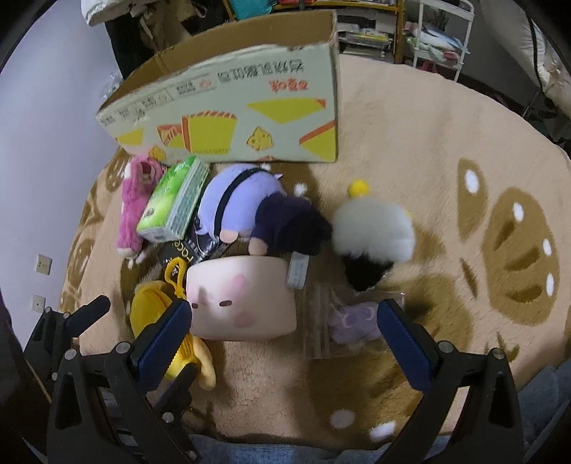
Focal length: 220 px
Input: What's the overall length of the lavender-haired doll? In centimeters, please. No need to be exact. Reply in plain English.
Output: It's 10 cm long.
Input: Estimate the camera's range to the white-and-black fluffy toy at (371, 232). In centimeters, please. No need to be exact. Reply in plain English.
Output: I'd say 13 cm.
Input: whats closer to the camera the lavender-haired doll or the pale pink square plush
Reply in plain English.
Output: The pale pink square plush is closest.
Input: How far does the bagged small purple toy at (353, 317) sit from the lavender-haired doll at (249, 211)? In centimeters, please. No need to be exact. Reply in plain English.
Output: It's about 10 cm.
